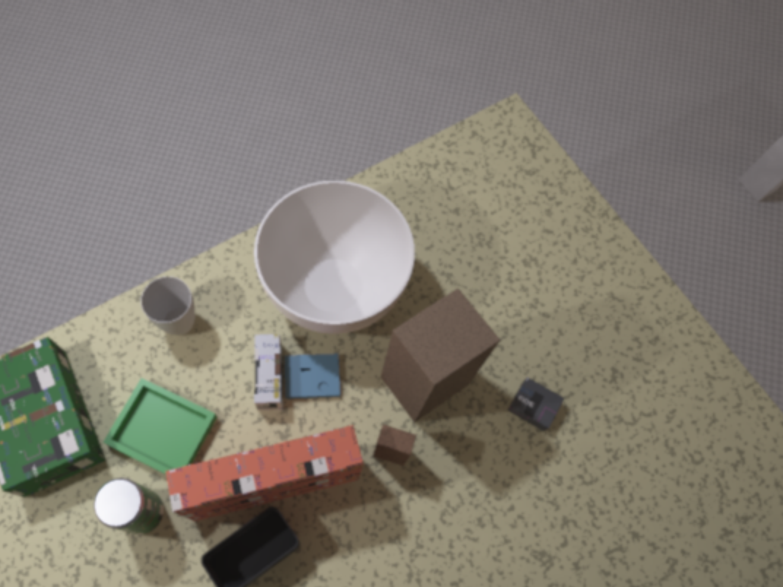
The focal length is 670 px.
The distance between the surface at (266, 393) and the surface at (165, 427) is 6.6 in.
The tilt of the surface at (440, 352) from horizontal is 0°.
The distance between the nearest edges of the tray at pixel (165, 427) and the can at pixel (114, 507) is 1.2 in.
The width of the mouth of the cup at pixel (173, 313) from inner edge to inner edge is 2.9 in.
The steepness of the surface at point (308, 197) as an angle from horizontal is 84°.
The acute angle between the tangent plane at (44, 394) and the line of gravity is 90°.
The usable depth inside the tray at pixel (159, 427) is 0.6 in.
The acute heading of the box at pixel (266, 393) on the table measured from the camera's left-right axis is 86°.
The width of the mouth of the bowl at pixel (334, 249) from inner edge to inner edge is 9.0 in.
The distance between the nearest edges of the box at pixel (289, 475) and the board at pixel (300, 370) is 3.1 in.
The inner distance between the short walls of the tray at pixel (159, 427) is 4.4 in.
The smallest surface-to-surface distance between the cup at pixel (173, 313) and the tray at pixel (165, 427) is 3.1 in.
